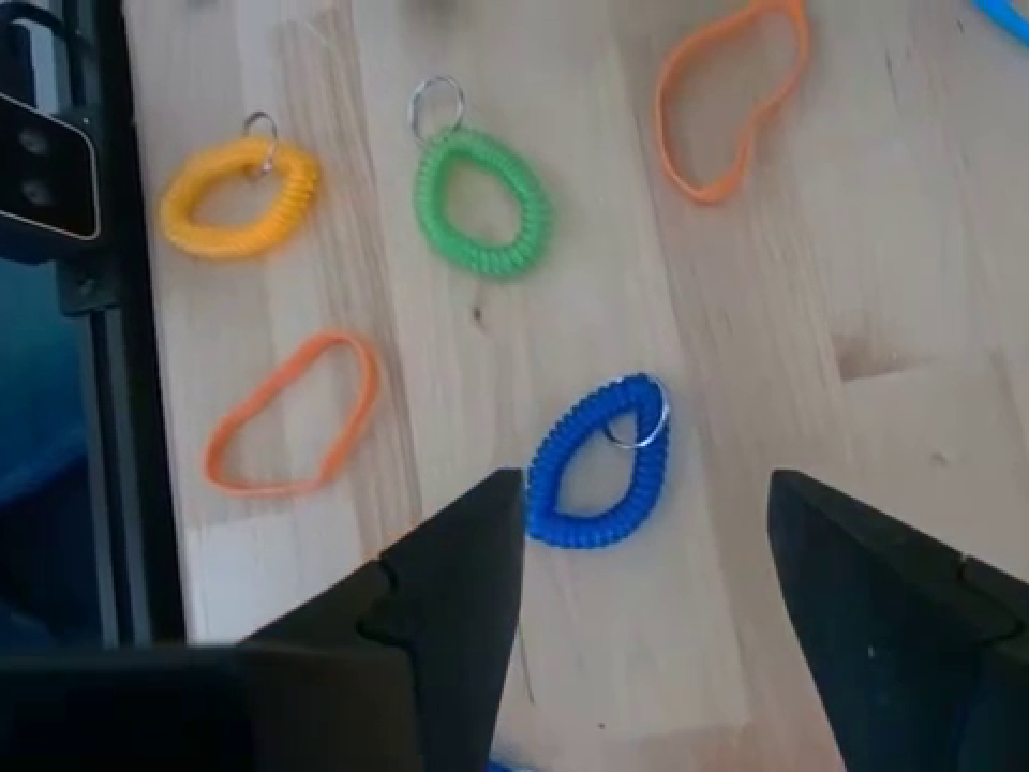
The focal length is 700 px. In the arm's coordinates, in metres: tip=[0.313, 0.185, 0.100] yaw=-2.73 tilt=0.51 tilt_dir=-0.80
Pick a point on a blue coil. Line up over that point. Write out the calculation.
Blue coil: pixel (599, 462)
Where the gripper would land: (694, 483)
Offset right in the image ≈ -0.030 m
Offset up in the image ≈ 0.007 m
Image right, in the arm's axes = (cos(yaw), sin(yaw)) = (cos(-2.73), sin(-2.73)) = (-0.916, -0.400)
Image up, in the arm's axes = (-sin(yaw), cos(yaw)) = (0.400, -0.916)
Move = offset right * image right + offset up * image up = -0.030 * (-0.916, -0.400) + 0.007 * (0.400, -0.916) = (0.030, 0.006) m
New position = tip + move = (0.313, 0.185) + (0.030, 0.006) = (0.343, 0.191) m
Length of the move = sqrt(0.030^2 + 0.006^2) = 0.031 m
Lined up already (within 0.02 m)? 0.031 >= 0.02, so no
